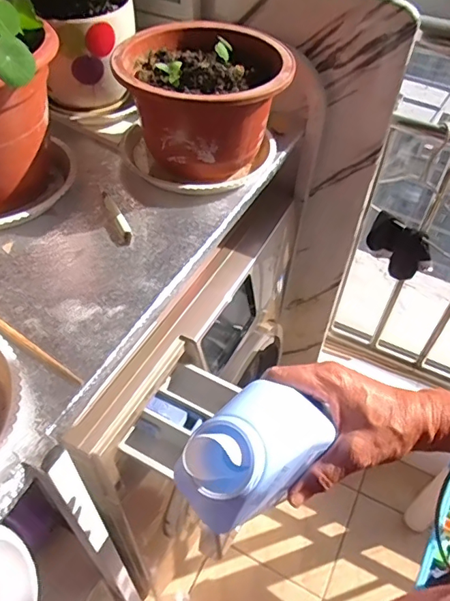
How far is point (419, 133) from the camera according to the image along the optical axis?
33.28 inches

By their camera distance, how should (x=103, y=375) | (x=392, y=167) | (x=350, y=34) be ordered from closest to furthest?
1. (x=103, y=375)
2. (x=350, y=34)
3. (x=392, y=167)

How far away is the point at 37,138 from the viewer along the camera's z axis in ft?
2.00

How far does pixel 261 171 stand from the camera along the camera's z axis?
0.73m

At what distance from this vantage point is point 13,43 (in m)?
0.51

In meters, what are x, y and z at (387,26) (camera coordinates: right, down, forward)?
(0.239, -0.402, 0.703)

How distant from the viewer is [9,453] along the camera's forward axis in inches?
16.33

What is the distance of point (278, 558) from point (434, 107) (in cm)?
110.5

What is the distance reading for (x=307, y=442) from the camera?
1.103 feet

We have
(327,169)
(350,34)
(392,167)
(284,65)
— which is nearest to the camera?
(284,65)

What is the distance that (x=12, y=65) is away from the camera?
50.4 cm

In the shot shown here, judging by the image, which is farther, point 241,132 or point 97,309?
point 241,132

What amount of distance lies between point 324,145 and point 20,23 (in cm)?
51.8

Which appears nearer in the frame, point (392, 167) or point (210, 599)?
point (392, 167)

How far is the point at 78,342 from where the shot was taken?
20.08 inches

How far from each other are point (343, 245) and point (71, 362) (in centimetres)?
70.3

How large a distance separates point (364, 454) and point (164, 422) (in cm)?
36.2

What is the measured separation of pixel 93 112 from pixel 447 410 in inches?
26.65

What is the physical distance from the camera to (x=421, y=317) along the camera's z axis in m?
1.46

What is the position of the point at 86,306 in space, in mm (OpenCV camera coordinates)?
(-158, 7, 545)

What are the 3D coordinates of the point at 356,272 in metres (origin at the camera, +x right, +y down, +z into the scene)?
(0.434, -0.094, 1.582)

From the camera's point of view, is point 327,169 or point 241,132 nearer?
point 241,132

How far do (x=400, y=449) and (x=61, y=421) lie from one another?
0.992ft
